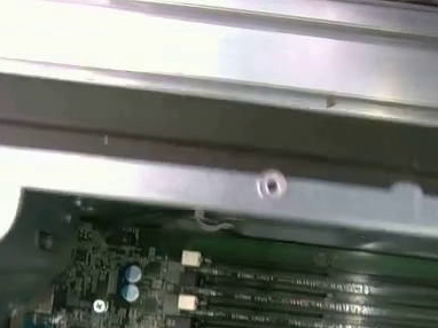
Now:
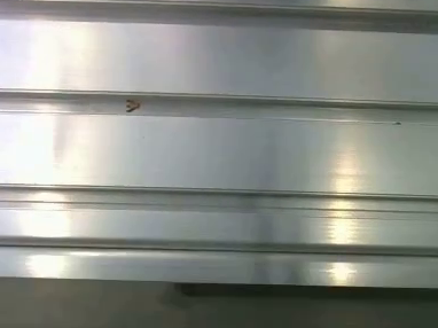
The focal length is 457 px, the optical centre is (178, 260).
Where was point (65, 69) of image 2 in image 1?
[288, 71]
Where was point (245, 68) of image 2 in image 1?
[423, 82]
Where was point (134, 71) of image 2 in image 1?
[339, 77]
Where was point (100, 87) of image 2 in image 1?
[312, 87]
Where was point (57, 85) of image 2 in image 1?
[281, 82]
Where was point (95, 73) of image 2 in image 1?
[310, 76]
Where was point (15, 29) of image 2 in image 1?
[254, 36]
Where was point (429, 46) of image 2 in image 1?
out of view
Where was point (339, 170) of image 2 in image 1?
out of view
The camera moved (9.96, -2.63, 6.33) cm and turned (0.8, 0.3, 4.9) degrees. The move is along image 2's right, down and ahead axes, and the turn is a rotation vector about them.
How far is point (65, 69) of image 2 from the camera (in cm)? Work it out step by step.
Same point in image 1: (288, 71)
Lens distortion: small
Without the rotation = (288, 71) rotated by (-0.8, -0.3, -4.9) degrees = (269, 70)
Disparity in x = 269 - 65 = 204 px
Pixels from centre = 269 - 178 = 91 px
Depth = (focal length * move right - pixels from centre * move ahead) / disparity = (457 * 9.96 - 91 * 6.33) / 204 = (4551.72 - 576.03) / 204 = 3975.69 / 204 = 19.5 cm
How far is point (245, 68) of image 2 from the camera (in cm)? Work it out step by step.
Same point in image 1: (423, 82)
Lens distortion: small
Without the rotation = (423, 82) rotated by (-0.8, -0.3, -4.9) degrees = (403, 70)
Disparity in x = 403 - 245 = 158 px
Pixels from centre = 403 - 178 = 225 px
Depth = (focal length * move right - pixels from centre * move ahead) / disparity = (457 * 9.96 - 225 * 6.33) / 158 = (4551.72 - 1424.25) / 158 = 3127.47 / 158 = 19.8 cm
